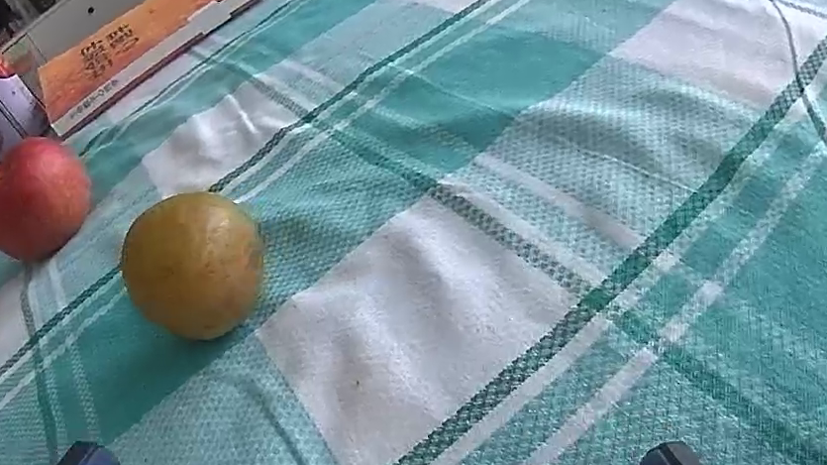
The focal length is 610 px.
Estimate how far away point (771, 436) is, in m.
0.112
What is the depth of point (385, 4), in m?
0.341
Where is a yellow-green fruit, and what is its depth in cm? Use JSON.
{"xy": [193, 253], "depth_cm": 18.2}
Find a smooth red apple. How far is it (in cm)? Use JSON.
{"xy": [33, 203], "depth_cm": 27.9}
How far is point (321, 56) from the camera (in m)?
0.323
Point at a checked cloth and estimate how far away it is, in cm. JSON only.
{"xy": [589, 185], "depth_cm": 18.4}
